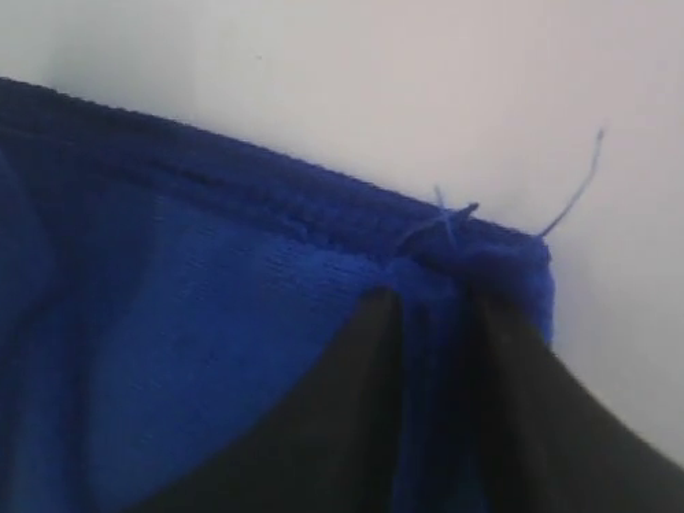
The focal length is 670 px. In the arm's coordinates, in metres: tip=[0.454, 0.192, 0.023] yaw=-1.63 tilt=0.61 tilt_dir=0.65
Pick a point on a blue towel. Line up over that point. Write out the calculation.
Blue towel: pixel (206, 317)
Where the gripper would land: (432, 341)
Gap right in the image ≈ -0.051 m
Gap up in the image ≈ 0.001 m
Image right, in the arm's axes = (cos(yaw), sin(yaw)) = (cos(-1.63), sin(-1.63)) = (-0.059, -0.998)
Image up, in the arm's axes = (-sin(yaw), cos(yaw)) = (0.998, -0.059)
Move = gap right * image right + gap up * image up = -0.051 * (-0.059, -0.998) + 0.001 * (0.998, -0.059) = (0.004, 0.051) m
Goal = tip + move = (0.454, 0.192) + (0.004, 0.051) = (0.458, 0.243) m
Length of the move = sqrt(0.004^2 + 0.051^2) = 0.051 m
Lined up already (within 0.02 m)? 0.051 >= 0.02, so no
